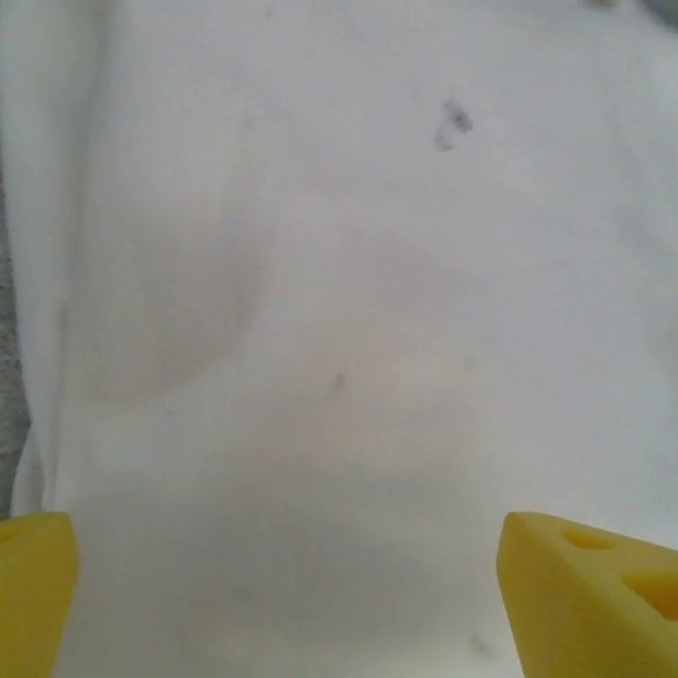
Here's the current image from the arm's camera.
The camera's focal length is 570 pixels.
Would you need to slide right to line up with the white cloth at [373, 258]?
yep
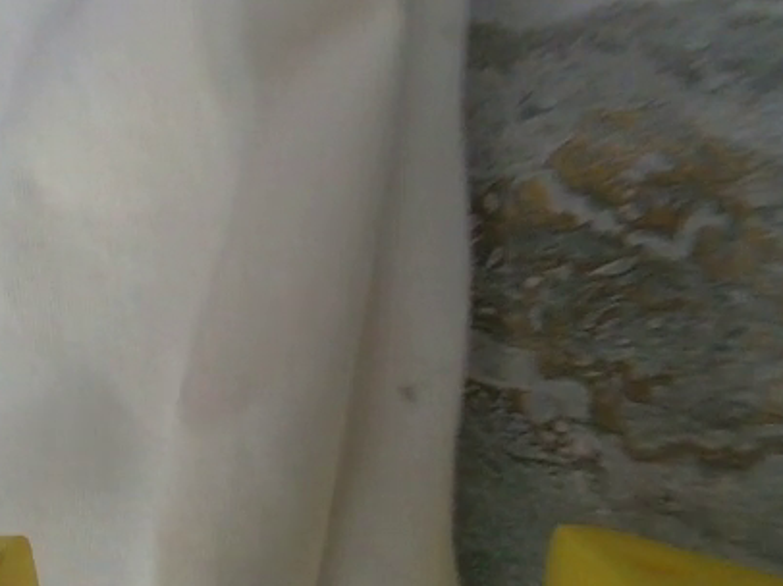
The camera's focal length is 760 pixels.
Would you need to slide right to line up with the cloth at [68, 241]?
nope
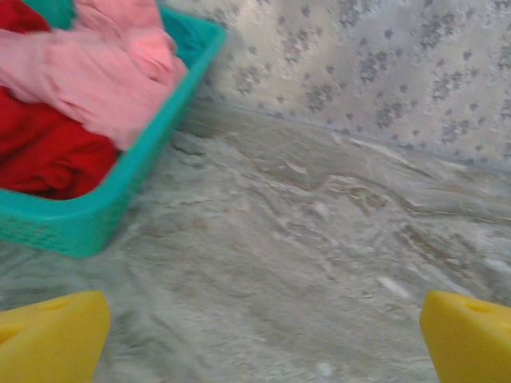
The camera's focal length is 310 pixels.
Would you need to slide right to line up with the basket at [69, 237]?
nope
